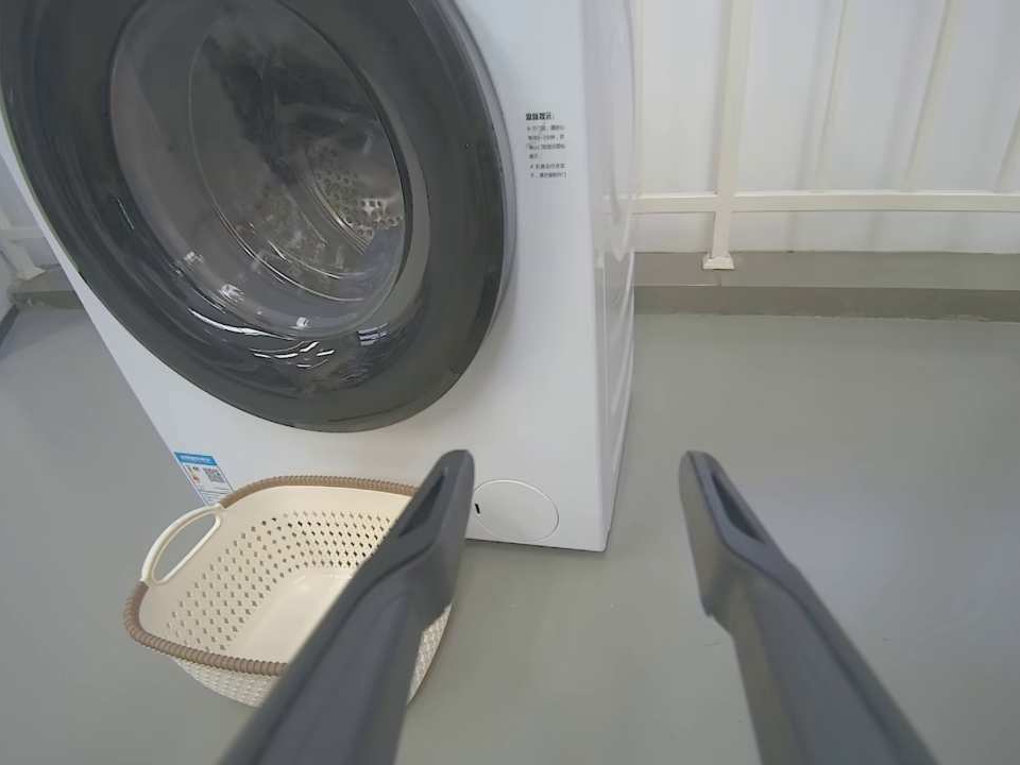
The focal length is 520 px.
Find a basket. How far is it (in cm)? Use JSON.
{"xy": [226, 614], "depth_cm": 55.6}
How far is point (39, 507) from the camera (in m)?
0.782
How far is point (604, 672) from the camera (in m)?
0.499
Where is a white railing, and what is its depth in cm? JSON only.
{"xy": [727, 200], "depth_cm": 104.7}
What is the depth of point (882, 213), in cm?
111.9
